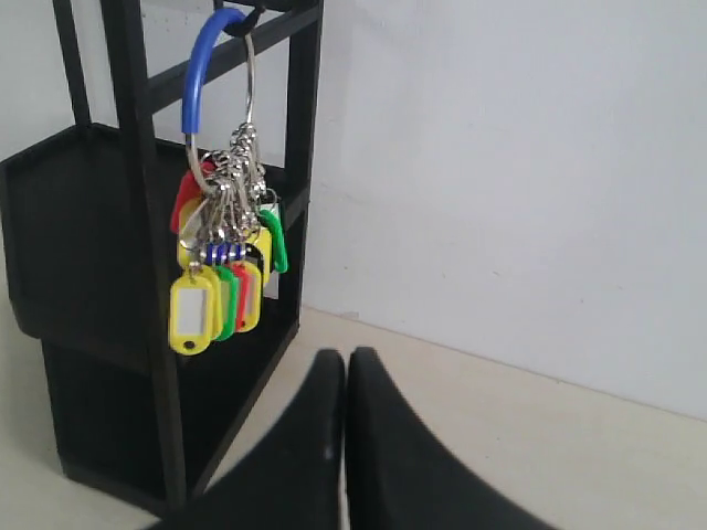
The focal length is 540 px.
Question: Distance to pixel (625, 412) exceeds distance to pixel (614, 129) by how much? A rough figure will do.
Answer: About 12 cm.

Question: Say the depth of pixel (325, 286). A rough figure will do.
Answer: About 59 cm.

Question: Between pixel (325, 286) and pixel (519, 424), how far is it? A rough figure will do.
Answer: About 24 cm.

